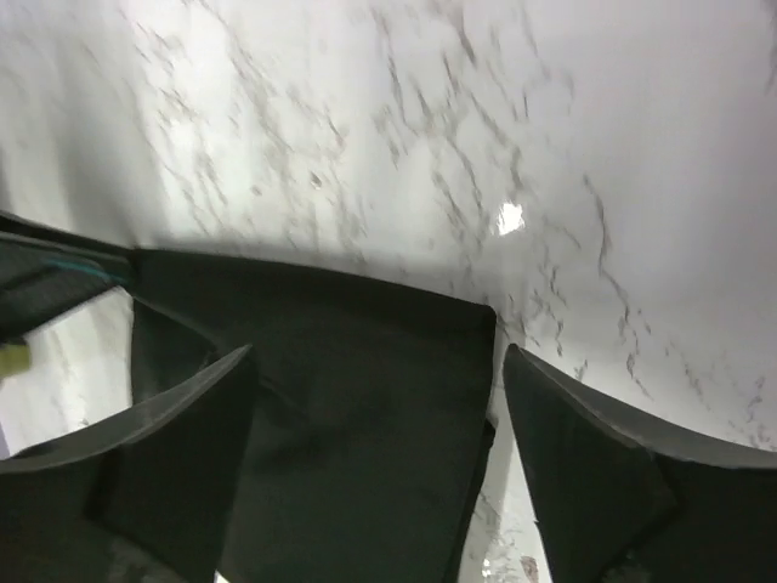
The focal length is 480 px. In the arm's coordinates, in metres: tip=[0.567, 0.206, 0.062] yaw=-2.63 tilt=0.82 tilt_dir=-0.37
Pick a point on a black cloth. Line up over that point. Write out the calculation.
Black cloth: pixel (366, 454)
Where the gripper would land: (416, 337)
Offset right in the image ≈ -0.024 m
Offset up in the image ≈ -0.057 m
Image right, in the arm's axes = (cos(yaw), sin(yaw)) = (cos(-2.63), sin(-2.63)) = (-0.872, -0.490)
Image up, in the arm's axes = (-sin(yaw), cos(yaw)) = (0.490, -0.872)
Move = offset right * image right + offset up * image up = -0.024 * (-0.872, -0.490) + (-0.057) * (0.490, -0.872) = (-0.007, 0.061) m
Goal = tip + move = (0.567, 0.206) + (-0.007, 0.061) = (0.560, 0.267) m
Distance to move = sqrt((-0.007)^2 + 0.061^2) = 0.061 m
Lined up already (within 0.02 m)? 0.061 >= 0.02, so no
